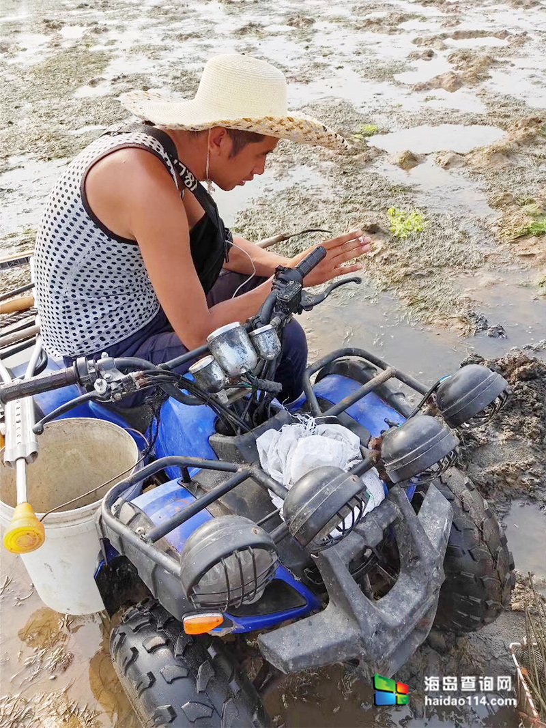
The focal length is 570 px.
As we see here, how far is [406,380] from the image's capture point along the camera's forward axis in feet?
6.93

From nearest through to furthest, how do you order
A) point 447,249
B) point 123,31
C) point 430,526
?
point 430,526, point 447,249, point 123,31

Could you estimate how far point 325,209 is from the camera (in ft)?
17.0

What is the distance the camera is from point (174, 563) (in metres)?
1.49

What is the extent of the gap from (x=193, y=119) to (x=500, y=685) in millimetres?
2337

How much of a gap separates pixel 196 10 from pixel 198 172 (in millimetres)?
14038

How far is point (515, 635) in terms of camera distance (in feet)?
7.38

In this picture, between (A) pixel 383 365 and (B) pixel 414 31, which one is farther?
(B) pixel 414 31

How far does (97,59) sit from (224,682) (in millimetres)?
11101

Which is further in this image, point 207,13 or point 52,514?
point 207,13

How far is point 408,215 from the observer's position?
16.1 ft

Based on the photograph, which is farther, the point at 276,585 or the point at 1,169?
the point at 1,169

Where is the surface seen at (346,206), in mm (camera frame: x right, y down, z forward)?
(667, -1433, 5176)

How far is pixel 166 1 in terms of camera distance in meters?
15.2

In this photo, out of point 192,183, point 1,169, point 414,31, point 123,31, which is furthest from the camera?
point 123,31

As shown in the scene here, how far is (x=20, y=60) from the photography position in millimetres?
10594

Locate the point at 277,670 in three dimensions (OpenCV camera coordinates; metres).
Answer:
(0.01, 1.03, 1.92)

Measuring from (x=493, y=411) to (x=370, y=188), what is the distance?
403cm

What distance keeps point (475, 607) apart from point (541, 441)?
1228mm

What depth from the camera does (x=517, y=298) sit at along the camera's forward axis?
4047 mm

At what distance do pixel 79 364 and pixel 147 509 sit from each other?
572mm

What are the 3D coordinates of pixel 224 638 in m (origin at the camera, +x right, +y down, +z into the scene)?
(-0.18, 1.00, 2.07)

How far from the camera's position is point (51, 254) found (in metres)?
2.19
